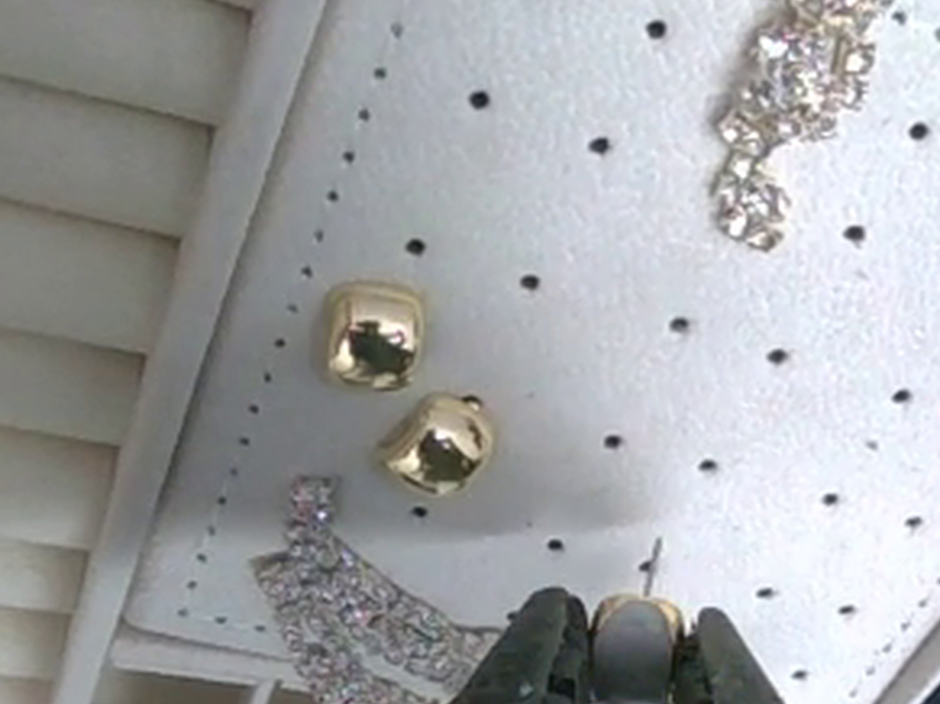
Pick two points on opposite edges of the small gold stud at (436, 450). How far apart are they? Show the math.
Physical span ≈ 1.2 cm
Opposite edges: (406, 484), (480, 403)
Apparent span = √((480 − 406)² + (484 − 403)²) = 110 px
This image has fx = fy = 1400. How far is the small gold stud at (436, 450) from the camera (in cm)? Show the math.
Distance from the camera = focal length × physical span ÷ apparent span = 1400 × 1.2 ÷ 110 = 15.3 cm
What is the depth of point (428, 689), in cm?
17.2
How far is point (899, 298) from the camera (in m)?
0.146
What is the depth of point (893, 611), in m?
0.179
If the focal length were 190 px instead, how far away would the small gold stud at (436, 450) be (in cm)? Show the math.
Distance from the camera = focal length × physical span ÷ apparent span = 190 × 1.2 ÷ 110 = 2.1 cm
